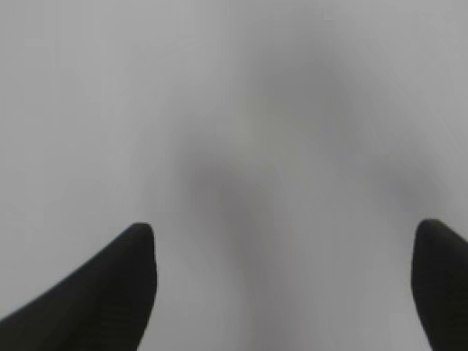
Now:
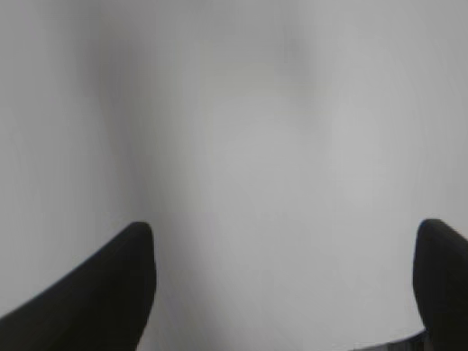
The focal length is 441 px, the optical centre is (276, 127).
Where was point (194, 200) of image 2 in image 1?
out of view
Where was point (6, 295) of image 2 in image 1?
out of view
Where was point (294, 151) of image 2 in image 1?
out of view
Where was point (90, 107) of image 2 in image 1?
out of view
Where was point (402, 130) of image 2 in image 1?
out of view
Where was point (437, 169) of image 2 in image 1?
out of view
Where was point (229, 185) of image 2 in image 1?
out of view
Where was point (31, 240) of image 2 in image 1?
out of view
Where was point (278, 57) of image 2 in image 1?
out of view
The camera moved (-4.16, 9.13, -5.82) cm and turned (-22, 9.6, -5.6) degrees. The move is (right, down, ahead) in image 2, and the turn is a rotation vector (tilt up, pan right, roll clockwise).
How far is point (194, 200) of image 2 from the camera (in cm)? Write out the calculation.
Same point in image 1: out of view, so can't triangulate
Estimated depth ≈ 32.0 cm
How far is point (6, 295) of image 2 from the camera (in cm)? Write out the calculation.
Same point in image 1: out of view, so can't triangulate
Estimated depth ≈ 35.2 cm
